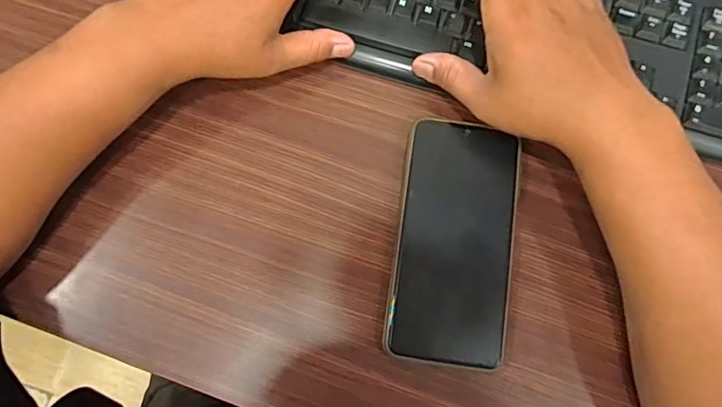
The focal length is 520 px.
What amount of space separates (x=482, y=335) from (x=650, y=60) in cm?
22.9

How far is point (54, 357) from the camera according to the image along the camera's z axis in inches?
40.51

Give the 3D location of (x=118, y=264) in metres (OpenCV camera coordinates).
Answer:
(-0.166, 0.042, 0.351)

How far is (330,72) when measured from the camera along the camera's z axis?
38.5cm

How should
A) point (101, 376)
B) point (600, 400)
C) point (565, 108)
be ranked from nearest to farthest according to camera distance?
point (565, 108)
point (600, 400)
point (101, 376)

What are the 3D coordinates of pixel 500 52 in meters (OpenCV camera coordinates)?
(0.085, -0.092, 0.325)

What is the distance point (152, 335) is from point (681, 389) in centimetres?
31.8

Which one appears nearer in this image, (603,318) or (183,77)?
(183,77)

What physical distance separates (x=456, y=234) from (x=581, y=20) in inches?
5.93

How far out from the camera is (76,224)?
35.3cm

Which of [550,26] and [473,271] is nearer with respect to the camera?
[550,26]

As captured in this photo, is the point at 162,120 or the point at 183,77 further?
the point at 162,120

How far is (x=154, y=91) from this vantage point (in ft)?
1.06

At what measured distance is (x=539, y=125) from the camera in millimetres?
321

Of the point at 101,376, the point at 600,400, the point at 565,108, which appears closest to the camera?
the point at 565,108

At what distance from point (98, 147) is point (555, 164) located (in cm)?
31.2

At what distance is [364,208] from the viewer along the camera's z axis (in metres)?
0.37

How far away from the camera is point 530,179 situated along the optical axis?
0.38 m

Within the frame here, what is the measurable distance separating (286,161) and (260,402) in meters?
0.16

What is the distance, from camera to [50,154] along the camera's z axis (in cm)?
30.1

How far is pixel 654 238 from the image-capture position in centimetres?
29.5

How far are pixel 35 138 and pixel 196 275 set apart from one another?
0.420 feet

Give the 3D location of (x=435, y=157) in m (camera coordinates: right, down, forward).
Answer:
(0.051, -0.032, 0.364)
